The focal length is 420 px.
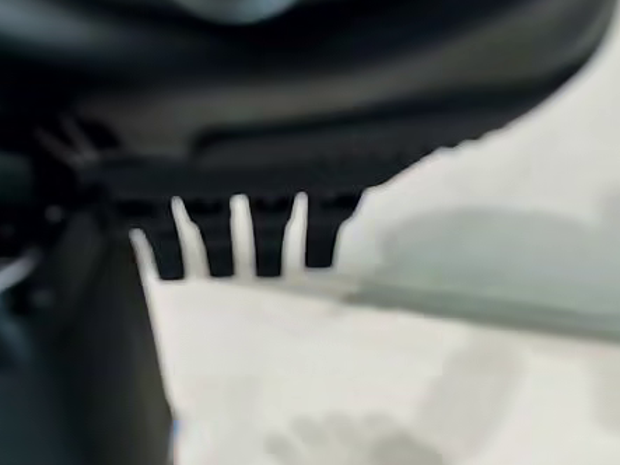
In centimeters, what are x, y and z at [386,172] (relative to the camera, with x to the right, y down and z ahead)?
(1.3, -1.0, 7.7)

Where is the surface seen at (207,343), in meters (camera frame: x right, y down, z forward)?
(-0.096, 0.104, 0.379)

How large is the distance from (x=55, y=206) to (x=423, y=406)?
0.875ft

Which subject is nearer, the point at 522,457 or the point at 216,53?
the point at 216,53

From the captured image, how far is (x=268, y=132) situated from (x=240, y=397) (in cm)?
31.4

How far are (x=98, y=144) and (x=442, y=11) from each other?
0.155ft

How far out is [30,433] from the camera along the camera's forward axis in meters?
0.062

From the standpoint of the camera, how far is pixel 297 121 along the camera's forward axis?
2.47 inches

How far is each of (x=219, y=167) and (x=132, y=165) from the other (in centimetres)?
1.3

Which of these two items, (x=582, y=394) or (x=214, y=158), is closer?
(x=214, y=158)

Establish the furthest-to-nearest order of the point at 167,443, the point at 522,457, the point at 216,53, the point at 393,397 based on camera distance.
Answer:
the point at 393,397
the point at 522,457
the point at 167,443
the point at 216,53

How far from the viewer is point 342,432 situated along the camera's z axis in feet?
0.930

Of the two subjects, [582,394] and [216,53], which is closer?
[216,53]

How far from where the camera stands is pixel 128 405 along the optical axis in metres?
0.080

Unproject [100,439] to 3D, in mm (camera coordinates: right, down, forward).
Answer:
(-40, 39, 73)

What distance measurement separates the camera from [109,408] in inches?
2.94

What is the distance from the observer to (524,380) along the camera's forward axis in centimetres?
26.2

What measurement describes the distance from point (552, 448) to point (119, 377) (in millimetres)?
249

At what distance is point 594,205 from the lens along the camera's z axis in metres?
0.231

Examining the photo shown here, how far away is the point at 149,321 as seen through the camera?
0.299ft

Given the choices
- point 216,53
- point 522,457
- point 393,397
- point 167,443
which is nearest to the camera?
point 216,53

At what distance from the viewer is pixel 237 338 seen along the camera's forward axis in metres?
0.370
